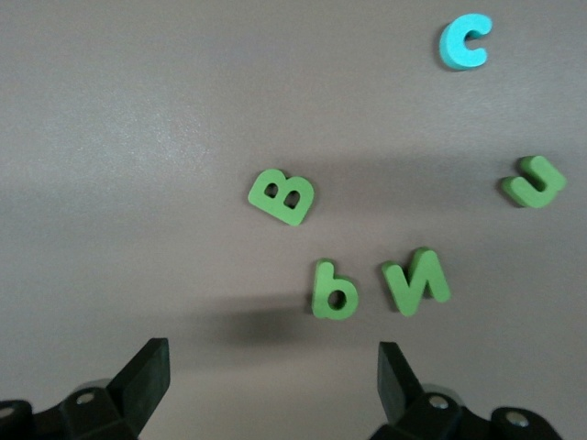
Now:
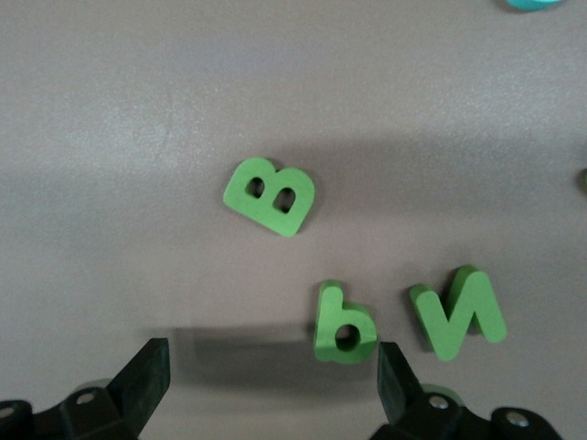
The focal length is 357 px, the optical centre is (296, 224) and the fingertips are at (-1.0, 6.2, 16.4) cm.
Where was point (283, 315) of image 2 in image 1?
[289, 285]
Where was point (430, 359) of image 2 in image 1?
[397, 317]
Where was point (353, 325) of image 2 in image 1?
[341, 291]
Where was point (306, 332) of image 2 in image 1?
[306, 296]
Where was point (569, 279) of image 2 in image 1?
[493, 256]
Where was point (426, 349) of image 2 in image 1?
[394, 309]
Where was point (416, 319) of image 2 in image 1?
[386, 286]
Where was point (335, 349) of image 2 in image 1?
[328, 309]
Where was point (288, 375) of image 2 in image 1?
[293, 330]
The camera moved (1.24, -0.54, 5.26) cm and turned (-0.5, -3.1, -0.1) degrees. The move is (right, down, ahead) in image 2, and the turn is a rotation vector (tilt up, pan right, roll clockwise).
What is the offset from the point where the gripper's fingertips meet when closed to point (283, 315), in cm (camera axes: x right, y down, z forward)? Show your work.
In image 1: (289, 285)
Lens distortion: small
Corrected for the turn = (289, 285) rotated by (0.5, 3.1, 0.1) degrees = (308, 282)
Parallax in y = 282 - 315 = -33 px
Pixels from centre = 282 - 224 = 58 px
Depth = (focal length * move down - pixels from centre * move ahead) / parallax = (357 * (-0.54) - 58 * 5.26) / (-33) = (-192.78 - 305.08) / (-33) = -497.86 / (-33) = 15.1 cm
Right of the camera = (x - centre x) * depth / focal length = (283 - 296) * 15.1 / 357 = -0.5 cm
Down from the camera = (y - centre y) * depth / focal length = (315 - 224) * 15.1 / 357 = 3.8 cm
Offset = (right, down, depth) - fingertips = (-0.5, 3.8, 15.1) - (-1.0, 6.2, 16.4) = (0.5, -2.4, -1.3) cm
Between the fingers? no
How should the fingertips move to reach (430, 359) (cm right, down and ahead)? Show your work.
In image 1: (397, 317)
Lens distortion: small
Corrected for the turn = (397, 317) rotated by (0.5, 3.1, 0.1) degrees = (418, 315)
Parallax in y = 315 - 359 = -44 px
Pixels from centre = 315 - 224 = 91 px
Depth = (focal length * move down - pixels from centre * move ahead) / parallax = (357 * (-0.54) - 91 * 5.26) / (-44) = (-192.78 - 478.66) / (-44) = -671.44 / (-44) = 15.3 cm
Right of the camera = (x - centre x) * depth / focal length = (430 - 296) * 15.3 / 357 = 5.7 cm
Down from the camera = (y - centre y) * depth / focal length = (359 - 224) * 15.3 / 357 = 5.8 cm
Offset = (right, down, depth) - fingertips = (5.7, 5.8, 15.3) - (-1.0, 6.2, 16.4) = (6.7, -0.4, -1.1) cm
Between the fingers? no
